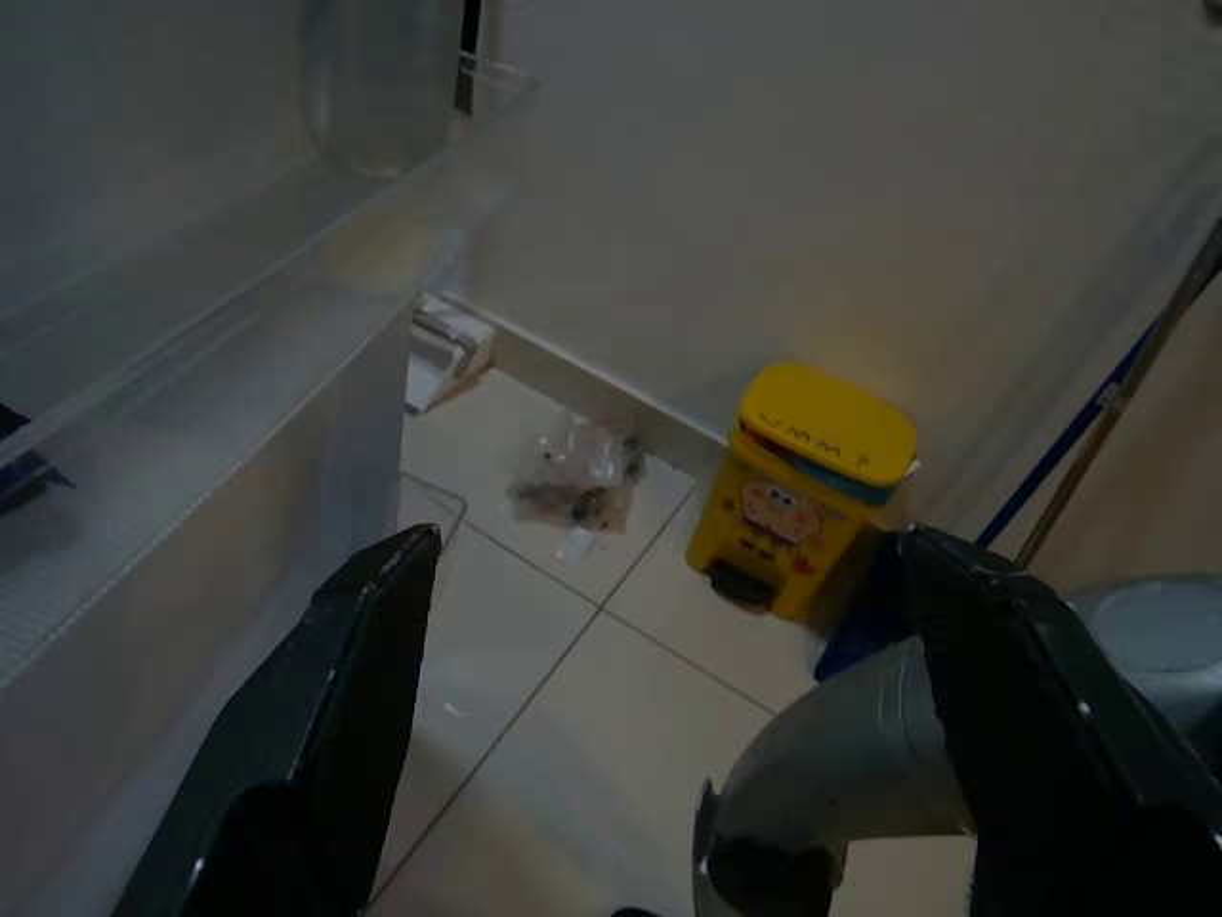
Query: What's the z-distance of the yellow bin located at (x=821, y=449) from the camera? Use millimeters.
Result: 955
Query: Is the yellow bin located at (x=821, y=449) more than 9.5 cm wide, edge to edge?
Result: Yep.
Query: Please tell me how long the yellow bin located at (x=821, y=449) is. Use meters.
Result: 0.35
